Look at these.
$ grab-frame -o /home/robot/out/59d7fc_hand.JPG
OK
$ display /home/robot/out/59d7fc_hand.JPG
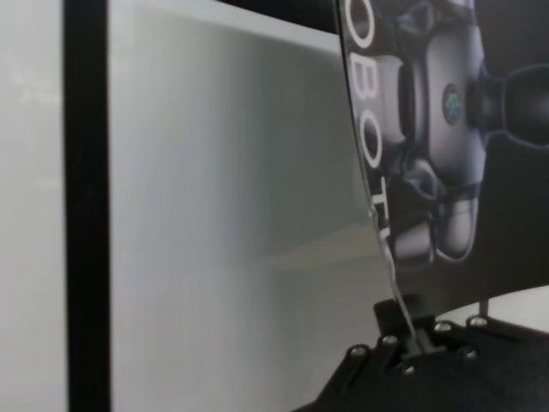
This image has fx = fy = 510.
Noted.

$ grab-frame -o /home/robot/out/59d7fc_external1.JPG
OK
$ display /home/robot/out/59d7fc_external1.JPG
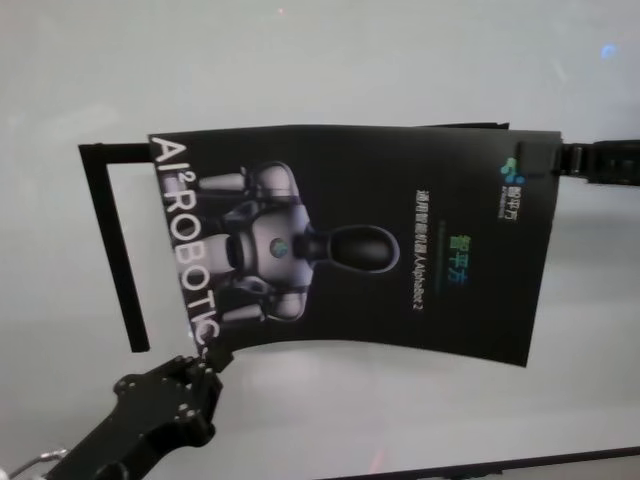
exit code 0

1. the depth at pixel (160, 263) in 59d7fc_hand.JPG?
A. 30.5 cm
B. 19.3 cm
B.
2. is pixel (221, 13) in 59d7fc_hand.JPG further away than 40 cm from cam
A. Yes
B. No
B.
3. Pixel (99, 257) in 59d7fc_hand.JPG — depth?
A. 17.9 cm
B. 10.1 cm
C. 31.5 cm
A.
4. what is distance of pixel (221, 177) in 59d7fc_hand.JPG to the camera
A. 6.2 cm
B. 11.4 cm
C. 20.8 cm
C.
